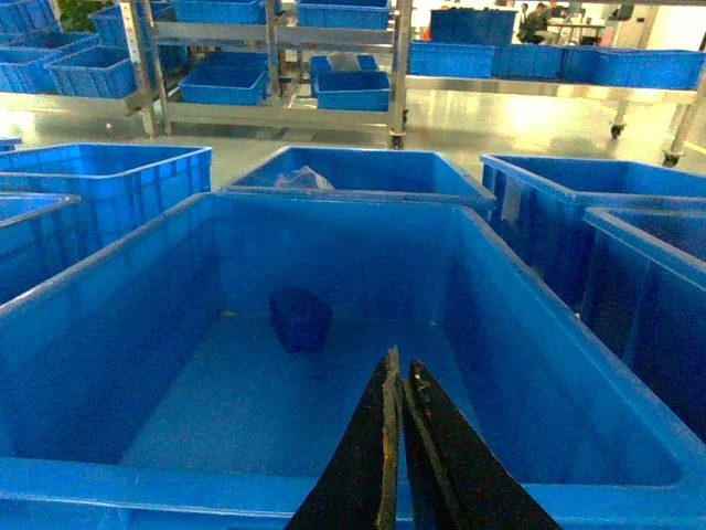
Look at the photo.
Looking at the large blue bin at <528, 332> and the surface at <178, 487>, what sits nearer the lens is the surface at <178, 487>.
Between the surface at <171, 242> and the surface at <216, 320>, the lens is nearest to the surface at <171, 242>.
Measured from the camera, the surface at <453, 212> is 52 centimeters away.
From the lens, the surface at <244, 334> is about 53 centimeters away.
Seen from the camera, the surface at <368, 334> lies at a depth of 54 centimeters.
